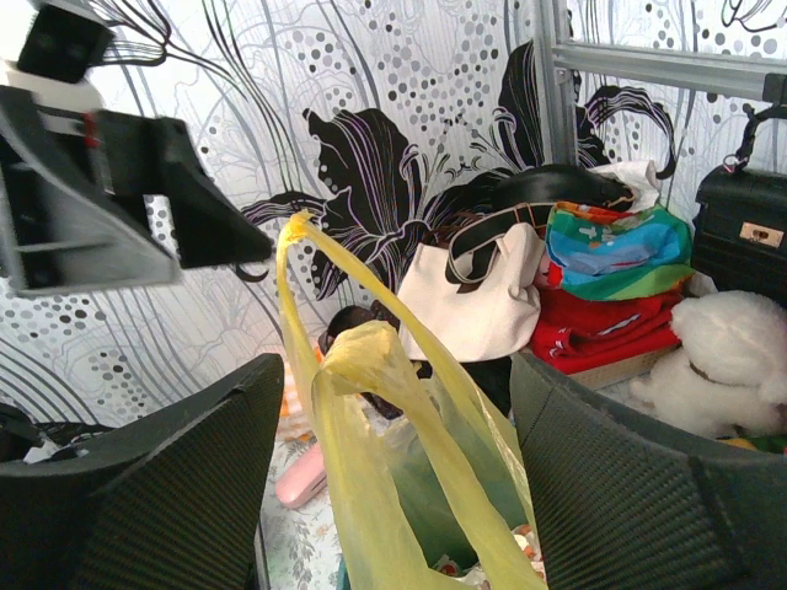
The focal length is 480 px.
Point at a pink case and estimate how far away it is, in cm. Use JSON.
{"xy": [304, 478], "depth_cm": 73.9}
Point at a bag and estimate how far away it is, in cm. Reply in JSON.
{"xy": [487, 322], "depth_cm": 71.1}
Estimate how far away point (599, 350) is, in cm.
63.6
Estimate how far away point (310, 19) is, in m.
0.644
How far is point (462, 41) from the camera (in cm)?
73.3
